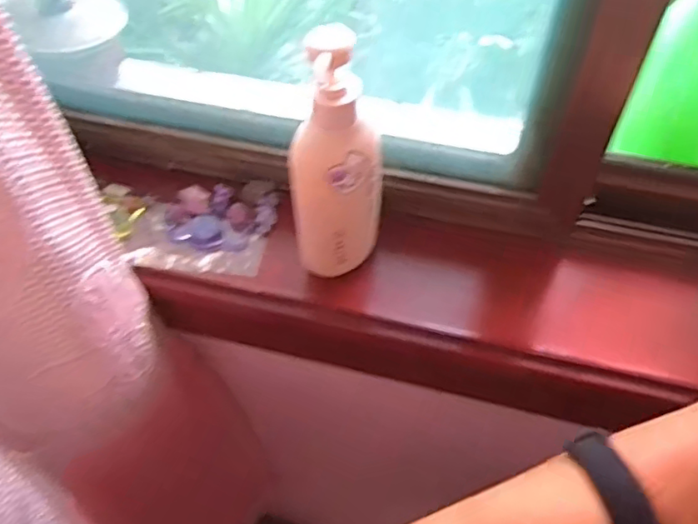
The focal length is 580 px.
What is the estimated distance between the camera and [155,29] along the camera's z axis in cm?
90.9

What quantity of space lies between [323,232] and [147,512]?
696 mm

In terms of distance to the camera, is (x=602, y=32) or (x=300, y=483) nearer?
(x=602, y=32)

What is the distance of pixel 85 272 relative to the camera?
37.3 cm

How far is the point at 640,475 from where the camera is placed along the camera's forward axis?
0.996 feet

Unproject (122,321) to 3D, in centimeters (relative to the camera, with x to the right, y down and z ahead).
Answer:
(-16.0, 3.8, 43.3)

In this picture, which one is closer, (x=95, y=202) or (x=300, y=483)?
(x=95, y=202)

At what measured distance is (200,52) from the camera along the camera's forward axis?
925mm

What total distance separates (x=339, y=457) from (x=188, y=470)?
10.38 inches

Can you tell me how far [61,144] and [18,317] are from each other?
105mm

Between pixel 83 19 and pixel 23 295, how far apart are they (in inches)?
15.77

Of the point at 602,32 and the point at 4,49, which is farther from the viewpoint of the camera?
the point at 602,32

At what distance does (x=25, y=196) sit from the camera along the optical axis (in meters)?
0.30

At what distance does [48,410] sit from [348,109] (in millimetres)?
289

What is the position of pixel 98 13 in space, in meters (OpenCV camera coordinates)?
(-0.275, -0.275, 0.617)

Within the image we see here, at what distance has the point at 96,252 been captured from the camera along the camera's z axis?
15.08 inches

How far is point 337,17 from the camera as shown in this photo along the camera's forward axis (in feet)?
2.96

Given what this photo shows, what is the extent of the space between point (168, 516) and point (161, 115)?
0.71 metres

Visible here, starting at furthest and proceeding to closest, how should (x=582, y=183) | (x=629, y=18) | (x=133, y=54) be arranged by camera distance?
(x=133, y=54) > (x=582, y=183) > (x=629, y=18)

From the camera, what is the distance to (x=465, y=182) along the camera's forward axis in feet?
1.46

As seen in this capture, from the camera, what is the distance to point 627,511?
0.30 meters

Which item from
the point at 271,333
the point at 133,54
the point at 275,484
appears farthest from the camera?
the point at 275,484

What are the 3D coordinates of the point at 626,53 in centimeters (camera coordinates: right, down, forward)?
(15.7, -11.8, 30.9)
